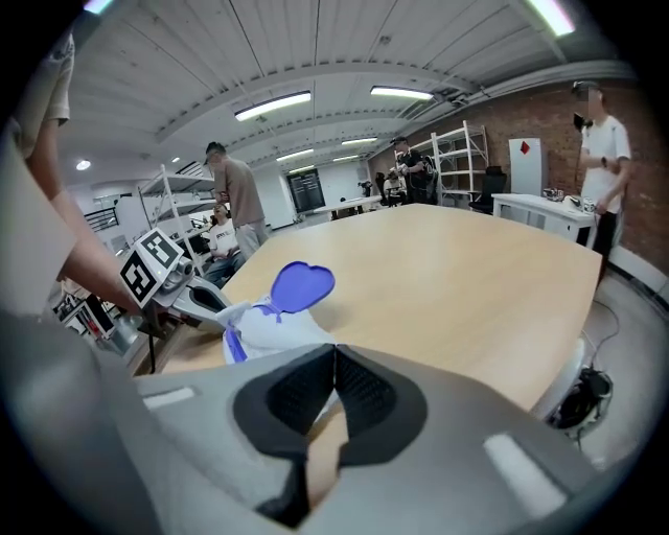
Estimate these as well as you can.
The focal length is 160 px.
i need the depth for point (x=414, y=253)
~35 cm
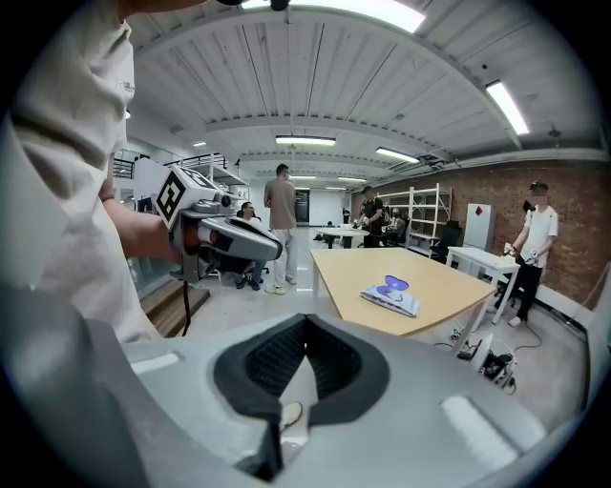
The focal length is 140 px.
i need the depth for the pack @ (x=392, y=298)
~48 cm
